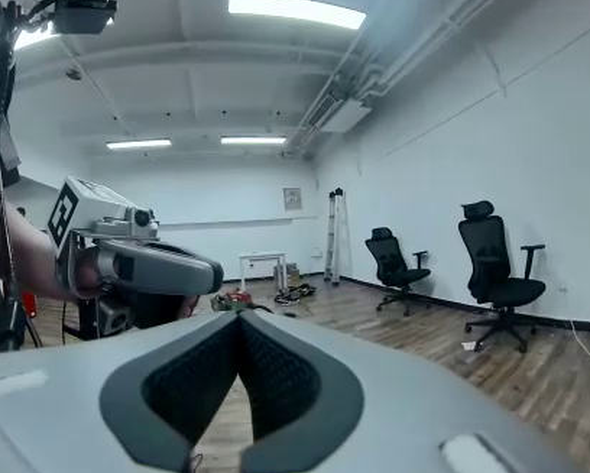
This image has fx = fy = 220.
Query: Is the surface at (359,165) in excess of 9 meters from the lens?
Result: Nope
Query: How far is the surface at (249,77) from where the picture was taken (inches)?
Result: 109.7 inches
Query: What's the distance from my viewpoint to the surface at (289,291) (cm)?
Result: 373.5 centimeters
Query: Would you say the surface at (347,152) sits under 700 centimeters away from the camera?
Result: Yep
